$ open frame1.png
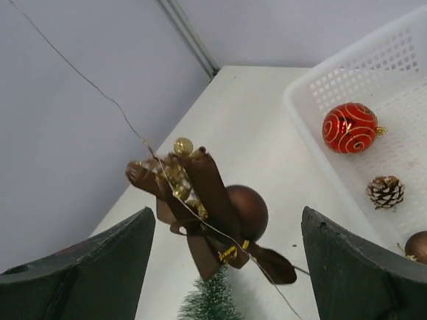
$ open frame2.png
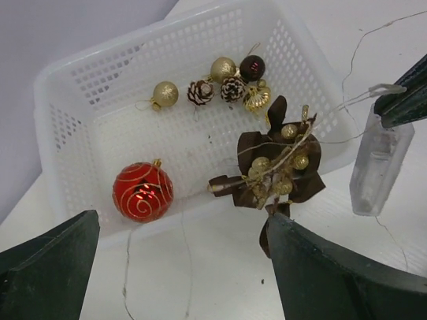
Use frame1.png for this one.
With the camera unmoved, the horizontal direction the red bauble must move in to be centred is left.
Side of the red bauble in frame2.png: left.
